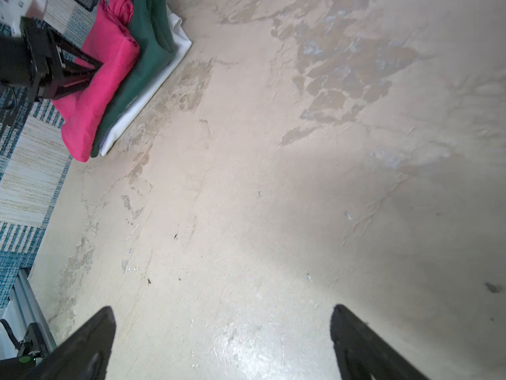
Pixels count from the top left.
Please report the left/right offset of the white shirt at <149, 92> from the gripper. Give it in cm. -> Maybe 12.2 centimetres left.
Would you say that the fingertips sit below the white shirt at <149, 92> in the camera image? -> Yes.
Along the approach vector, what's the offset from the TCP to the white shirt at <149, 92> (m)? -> The white shirt at <149, 92> is 0.359 metres ahead.
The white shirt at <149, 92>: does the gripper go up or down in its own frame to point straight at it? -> It's up.
